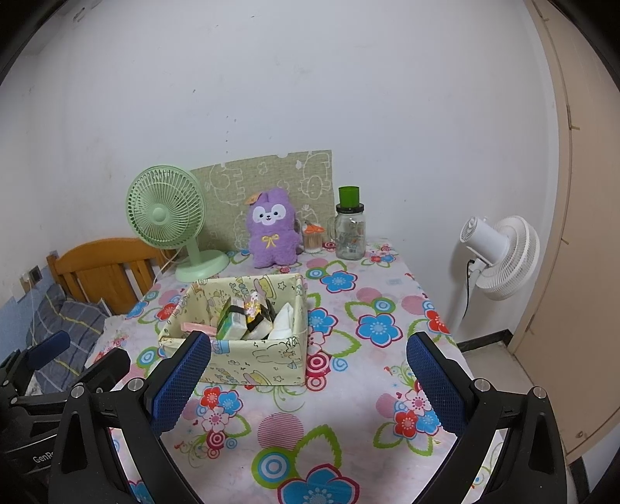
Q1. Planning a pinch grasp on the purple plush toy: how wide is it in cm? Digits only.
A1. 12.6

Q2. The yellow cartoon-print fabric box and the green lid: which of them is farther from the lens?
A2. green lid

